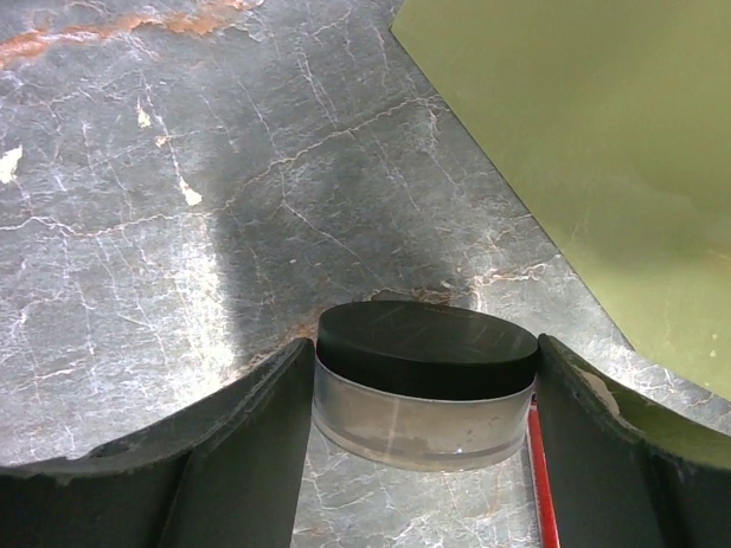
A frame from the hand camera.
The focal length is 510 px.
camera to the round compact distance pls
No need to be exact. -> Estimated at 0.12 m.
